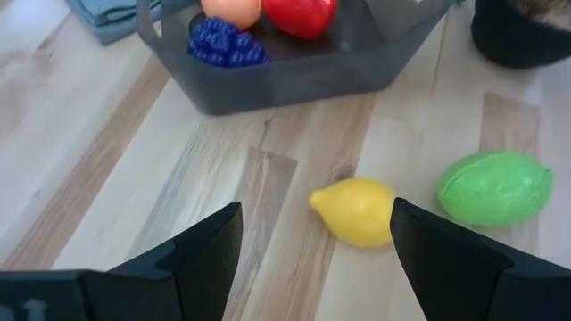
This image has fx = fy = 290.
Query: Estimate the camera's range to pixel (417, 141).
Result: I'd say 0.229 m.
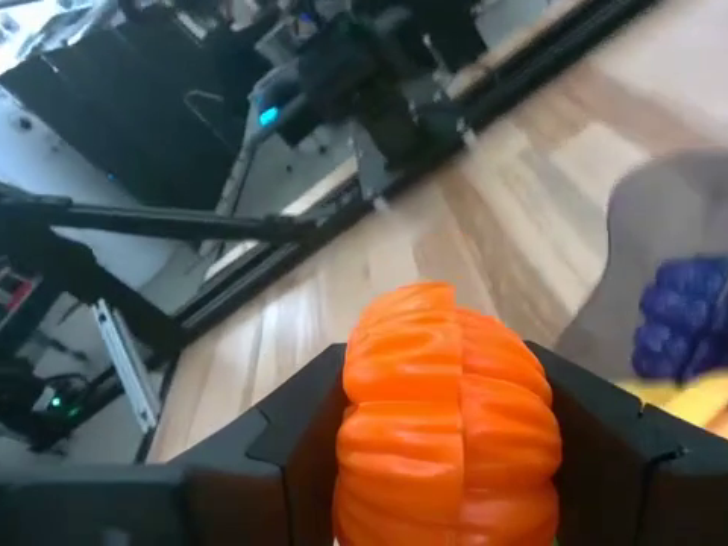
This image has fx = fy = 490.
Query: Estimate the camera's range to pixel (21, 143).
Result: I'd say 3.618 m.
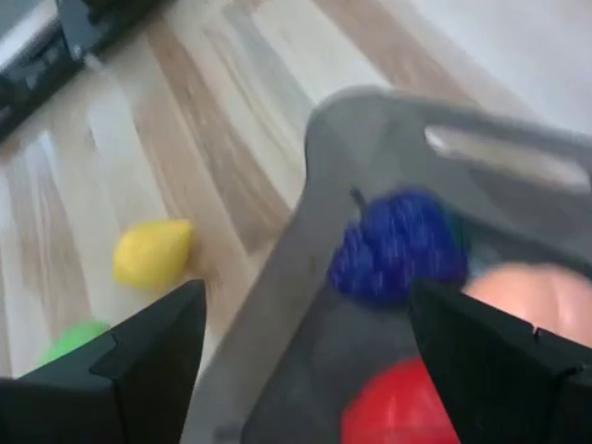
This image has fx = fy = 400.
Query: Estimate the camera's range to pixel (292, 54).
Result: I'd say 0.290 m.
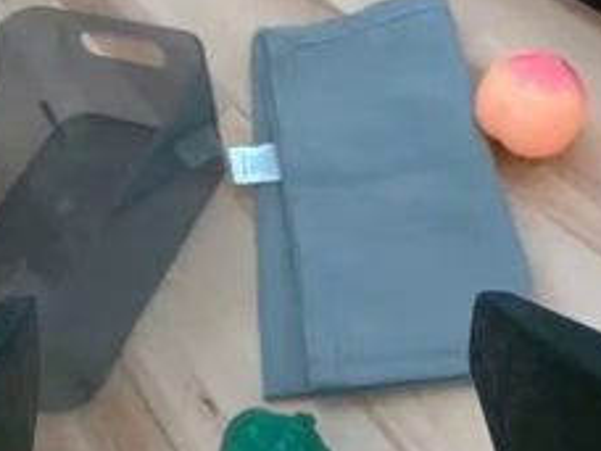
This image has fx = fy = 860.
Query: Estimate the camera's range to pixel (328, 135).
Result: I'd say 0.466 m.
